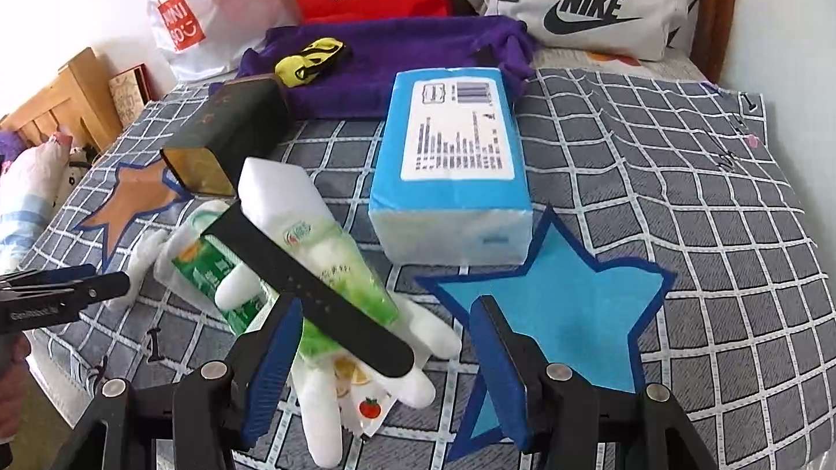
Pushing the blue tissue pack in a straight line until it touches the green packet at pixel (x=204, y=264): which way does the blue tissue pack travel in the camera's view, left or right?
left
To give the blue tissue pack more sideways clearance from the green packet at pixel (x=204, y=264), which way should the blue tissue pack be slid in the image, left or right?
right
